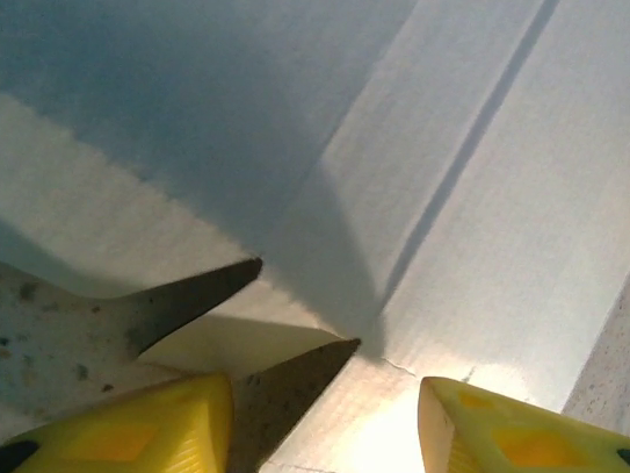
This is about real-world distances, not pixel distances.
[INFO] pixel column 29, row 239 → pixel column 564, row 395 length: 230 millimeters
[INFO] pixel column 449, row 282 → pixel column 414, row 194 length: 35 millimeters
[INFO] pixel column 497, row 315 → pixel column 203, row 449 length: 118 millimeters
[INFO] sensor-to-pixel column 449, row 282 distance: 137 millimeters
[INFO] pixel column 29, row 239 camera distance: 71 millimeters
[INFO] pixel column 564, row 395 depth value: 213 millimeters
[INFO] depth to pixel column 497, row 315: 158 millimeters
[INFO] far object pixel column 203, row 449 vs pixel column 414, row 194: pixel column 414, row 194
